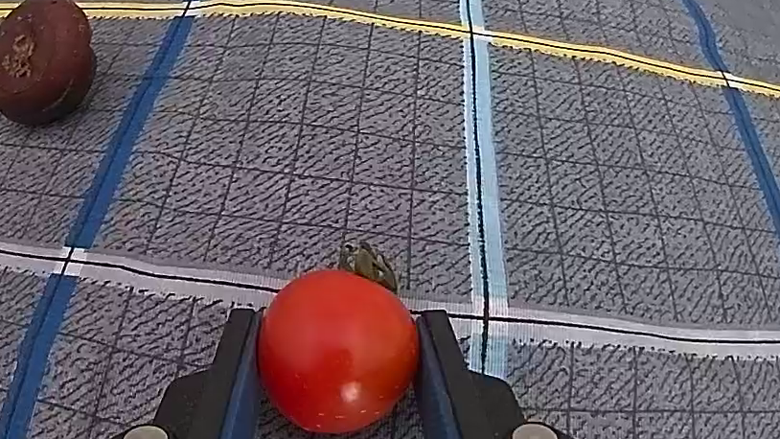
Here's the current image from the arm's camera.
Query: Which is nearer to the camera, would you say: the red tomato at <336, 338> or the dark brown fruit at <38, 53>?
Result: That would be the red tomato.
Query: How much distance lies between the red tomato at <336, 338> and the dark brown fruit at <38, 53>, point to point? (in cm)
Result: About 12.5cm apart.
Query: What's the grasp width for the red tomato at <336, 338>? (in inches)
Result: My estimate is 1.2in.
